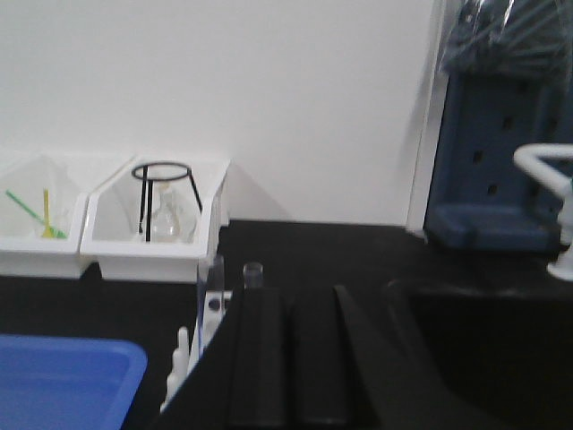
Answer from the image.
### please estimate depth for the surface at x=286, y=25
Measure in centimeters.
66.6

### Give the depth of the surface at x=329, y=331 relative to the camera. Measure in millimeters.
94

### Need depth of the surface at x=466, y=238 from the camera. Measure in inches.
26.2

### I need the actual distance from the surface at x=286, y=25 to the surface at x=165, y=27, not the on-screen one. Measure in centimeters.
18.0

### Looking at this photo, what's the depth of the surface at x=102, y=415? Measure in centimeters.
38.7

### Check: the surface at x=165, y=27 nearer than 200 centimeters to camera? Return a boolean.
true

